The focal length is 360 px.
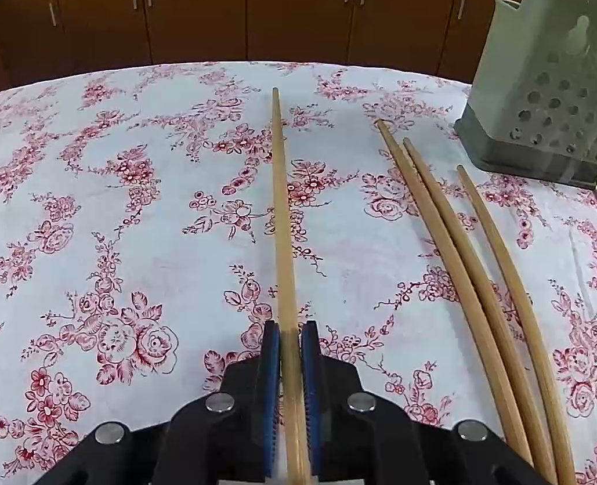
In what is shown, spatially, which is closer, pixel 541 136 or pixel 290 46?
pixel 541 136

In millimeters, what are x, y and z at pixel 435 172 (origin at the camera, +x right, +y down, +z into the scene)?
(82, -42, 200)

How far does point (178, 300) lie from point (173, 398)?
4.0 centimetres

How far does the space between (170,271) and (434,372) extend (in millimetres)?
114

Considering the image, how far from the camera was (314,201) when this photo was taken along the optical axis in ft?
0.576

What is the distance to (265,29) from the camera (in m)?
1.122

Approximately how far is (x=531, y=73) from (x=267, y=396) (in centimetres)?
20.3

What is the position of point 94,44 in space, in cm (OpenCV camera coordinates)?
(-79.3, -77.8, 108.0)

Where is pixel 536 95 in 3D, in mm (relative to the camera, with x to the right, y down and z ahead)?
(140, -86, 163)

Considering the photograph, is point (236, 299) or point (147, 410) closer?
point (147, 410)

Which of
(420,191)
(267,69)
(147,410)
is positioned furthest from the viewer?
(267,69)

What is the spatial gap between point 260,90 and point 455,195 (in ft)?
0.497

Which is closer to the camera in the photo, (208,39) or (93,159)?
(93,159)

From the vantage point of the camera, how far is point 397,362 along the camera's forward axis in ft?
0.412

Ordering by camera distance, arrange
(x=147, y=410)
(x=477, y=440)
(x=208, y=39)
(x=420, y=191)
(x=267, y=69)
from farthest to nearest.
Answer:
(x=208, y=39)
(x=267, y=69)
(x=420, y=191)
(x=147, y=410)
(x=477, y=440)

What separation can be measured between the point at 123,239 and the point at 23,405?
0.089 m

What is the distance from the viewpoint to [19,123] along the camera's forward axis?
8.63 inches

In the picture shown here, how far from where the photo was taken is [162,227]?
0.523 feet

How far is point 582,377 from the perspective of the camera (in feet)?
0.389

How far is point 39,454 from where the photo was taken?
0.285 ft

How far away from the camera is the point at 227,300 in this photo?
0.453 feet

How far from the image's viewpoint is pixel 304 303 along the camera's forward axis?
5.50 inches

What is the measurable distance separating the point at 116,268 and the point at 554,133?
0.263m
